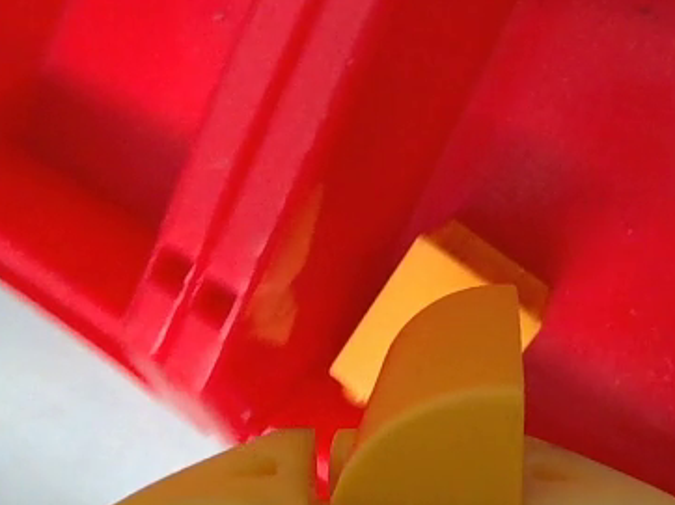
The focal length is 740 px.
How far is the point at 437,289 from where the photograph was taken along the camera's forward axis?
15.4cm

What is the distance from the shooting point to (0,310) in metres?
0.249

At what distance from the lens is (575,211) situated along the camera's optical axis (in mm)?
171

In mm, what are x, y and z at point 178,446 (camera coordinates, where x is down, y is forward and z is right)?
(58, 230, -48)

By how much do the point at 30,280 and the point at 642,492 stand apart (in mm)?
158

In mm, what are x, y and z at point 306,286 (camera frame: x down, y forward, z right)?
(6, 143, -6)

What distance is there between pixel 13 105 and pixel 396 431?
19.1 centimetres

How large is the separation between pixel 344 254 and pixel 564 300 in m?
0.059

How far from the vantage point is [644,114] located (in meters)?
0.162

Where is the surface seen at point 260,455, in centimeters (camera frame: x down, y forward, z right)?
(2.2, 8.3, -0.8)

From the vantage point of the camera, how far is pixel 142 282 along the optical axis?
0.130m

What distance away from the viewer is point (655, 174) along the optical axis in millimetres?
163

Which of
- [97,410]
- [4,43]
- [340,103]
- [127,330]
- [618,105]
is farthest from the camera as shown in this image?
[97,410]

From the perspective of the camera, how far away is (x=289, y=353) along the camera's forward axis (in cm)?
15.6

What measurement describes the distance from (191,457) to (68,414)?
4.6 cm

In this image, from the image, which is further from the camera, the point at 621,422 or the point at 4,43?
the point at 4,43

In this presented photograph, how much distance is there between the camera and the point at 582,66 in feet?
0.541

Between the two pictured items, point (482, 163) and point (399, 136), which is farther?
point (482, 163)

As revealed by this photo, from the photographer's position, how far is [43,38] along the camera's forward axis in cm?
21.5

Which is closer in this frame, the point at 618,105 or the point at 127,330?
the point at 127,330

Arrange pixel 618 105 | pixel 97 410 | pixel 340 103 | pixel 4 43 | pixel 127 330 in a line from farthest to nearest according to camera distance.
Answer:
1. pixel 97 410
2. pixel 4 43
3. pixel 618 105
4. pixel 127 330
5. pixel 340 103

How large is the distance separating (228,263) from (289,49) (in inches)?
1.41

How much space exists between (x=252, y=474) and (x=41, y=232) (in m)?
0.132
